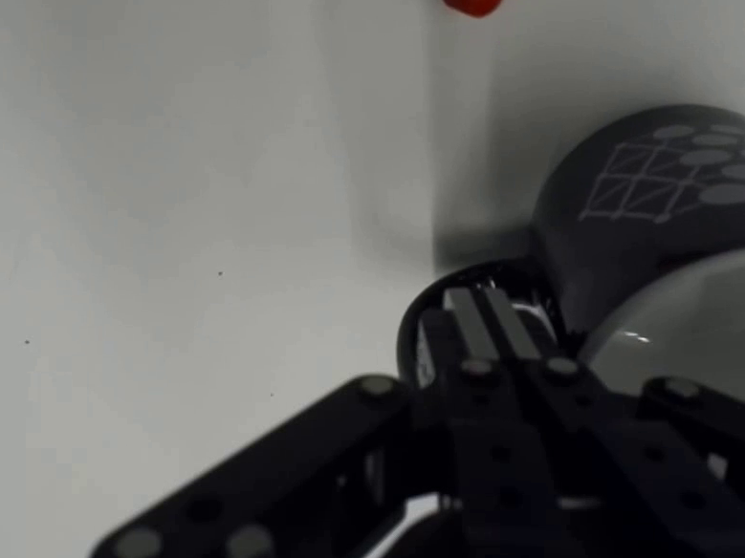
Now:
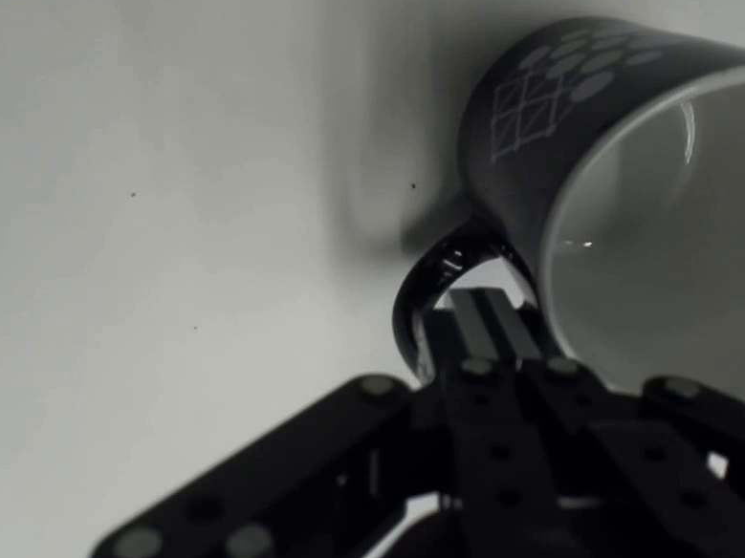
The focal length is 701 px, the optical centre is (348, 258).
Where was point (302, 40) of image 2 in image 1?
[379, 147]
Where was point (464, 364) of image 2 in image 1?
on the gripper
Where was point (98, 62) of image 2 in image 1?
[191, 156]
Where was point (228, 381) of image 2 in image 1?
hidden
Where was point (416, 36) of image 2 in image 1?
[493, 150]
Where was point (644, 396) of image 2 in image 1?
on the gripper
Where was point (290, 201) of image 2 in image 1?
[361, 291]
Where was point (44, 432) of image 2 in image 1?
[134, 464]
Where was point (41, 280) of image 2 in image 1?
[135, 337]
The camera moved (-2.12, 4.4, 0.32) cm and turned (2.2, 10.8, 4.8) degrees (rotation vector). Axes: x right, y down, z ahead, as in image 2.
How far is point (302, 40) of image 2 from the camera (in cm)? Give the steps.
In image 1: (379, 147)
Lens distortion: small
Without the rotation = (379, 147) rotated by (-2.2, -10.8, -4.8) degrees = (238, 177)
Shift in y = 177 − 40 = 137 px
Pixels from centre = 177 − 258 = -81 px
Depth = (focal length × move down − pixels from centre × move ahead) ÷ shift = (701 × 4.4 − (-81) × 0.32) ÷ 137 = (3084.4 − (-25.92)) ÷ 137 = 3110.32 ÷ 137 = 22.7 cm
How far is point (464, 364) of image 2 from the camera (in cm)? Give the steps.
In image 1: it moves with the camera, so can't triangulate
Estimated depth ≈ 13.1 cm
